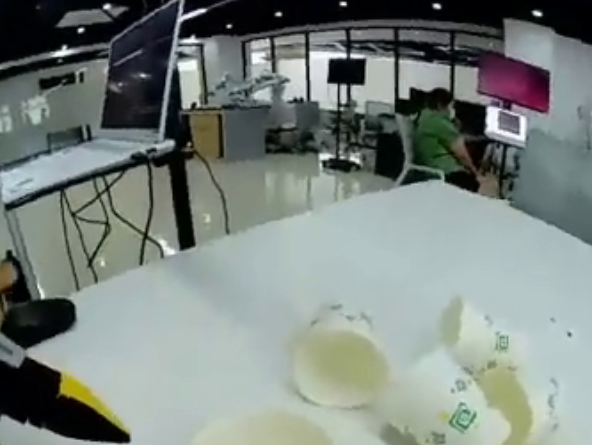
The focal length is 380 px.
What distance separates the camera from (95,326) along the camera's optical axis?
1.166 feet

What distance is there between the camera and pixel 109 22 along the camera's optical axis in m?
4.762

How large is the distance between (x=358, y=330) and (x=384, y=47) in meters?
5.364

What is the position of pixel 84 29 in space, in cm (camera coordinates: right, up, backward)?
(-298.7, 331.6, -469.2)

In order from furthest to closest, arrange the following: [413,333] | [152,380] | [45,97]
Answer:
[45,97]
[413,333]
[152,380]

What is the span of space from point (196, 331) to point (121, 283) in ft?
0.518

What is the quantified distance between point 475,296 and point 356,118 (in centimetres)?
459.8

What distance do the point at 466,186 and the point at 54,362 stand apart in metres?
2.323

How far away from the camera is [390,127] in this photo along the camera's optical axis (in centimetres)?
418.0

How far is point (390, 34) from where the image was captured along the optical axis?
15.346 feet

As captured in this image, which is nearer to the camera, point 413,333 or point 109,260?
point 413,333

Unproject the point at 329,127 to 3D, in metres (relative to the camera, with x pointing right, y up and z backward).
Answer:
(0.519, 1.378, -5.269)

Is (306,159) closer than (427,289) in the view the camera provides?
No

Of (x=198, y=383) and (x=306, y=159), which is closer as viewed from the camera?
(x=198, y=383)

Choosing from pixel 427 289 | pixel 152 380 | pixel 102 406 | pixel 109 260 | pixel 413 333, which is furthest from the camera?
pixel 109 260

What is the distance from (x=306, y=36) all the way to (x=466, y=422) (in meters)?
5.899

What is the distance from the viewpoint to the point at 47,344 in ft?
1.045

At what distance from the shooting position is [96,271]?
1.960 meters

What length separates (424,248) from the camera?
605mm

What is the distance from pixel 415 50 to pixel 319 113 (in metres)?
1.706

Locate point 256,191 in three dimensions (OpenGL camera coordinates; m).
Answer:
(-0.353, 0.291, -3.465)

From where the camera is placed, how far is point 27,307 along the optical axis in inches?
13.45

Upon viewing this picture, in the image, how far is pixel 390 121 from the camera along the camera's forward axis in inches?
165.51
